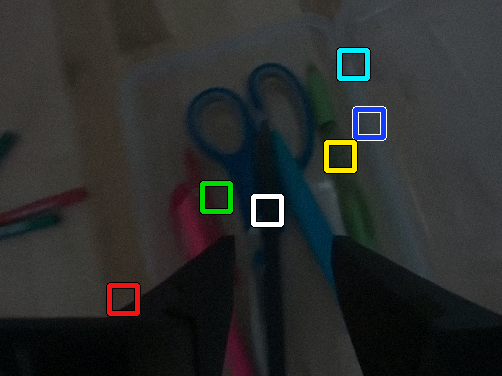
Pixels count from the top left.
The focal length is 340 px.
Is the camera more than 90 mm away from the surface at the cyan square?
yes
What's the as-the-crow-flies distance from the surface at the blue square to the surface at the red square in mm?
183 mm
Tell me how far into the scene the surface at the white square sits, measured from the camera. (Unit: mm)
190 mm
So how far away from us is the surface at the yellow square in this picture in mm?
200 mm
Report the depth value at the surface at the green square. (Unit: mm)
207 mm
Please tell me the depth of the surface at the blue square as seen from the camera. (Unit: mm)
207 mm
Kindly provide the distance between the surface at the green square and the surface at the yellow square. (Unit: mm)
78 mm
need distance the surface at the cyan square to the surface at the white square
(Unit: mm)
111 mm
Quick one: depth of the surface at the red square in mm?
201 mm
